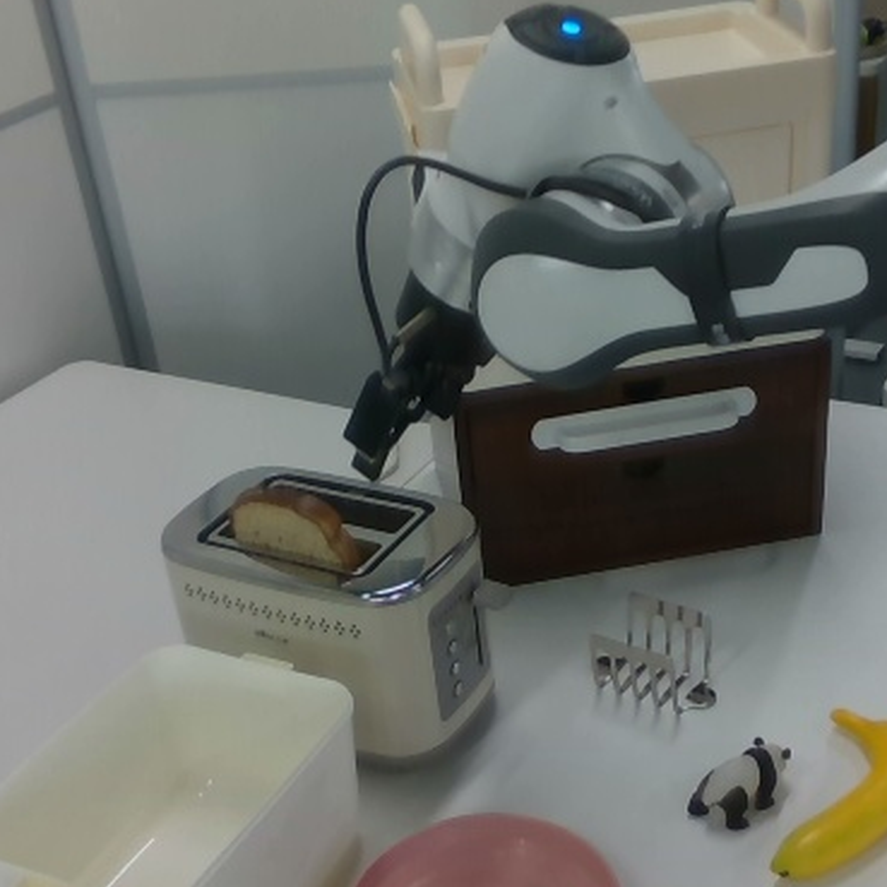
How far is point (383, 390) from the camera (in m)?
0.951
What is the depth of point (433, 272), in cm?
90.5
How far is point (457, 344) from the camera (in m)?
0.944
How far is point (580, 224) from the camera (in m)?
0.753
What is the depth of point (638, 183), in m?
0.796
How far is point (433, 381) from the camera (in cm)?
98.8
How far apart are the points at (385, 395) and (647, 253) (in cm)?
27.2
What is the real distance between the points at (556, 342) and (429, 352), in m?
0.202
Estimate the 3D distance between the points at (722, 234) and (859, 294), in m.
0.071
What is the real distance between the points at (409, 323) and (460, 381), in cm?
12.3
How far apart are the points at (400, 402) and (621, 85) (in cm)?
25.4
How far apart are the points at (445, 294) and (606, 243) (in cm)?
19.1
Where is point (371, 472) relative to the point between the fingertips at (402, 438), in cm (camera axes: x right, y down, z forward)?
-1.9, 2.7, -4.3
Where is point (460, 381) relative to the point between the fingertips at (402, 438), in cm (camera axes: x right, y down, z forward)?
4.2, -4.2, 0.0
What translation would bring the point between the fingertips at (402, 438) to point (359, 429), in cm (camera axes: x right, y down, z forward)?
-2.4, -0.1, -8.3
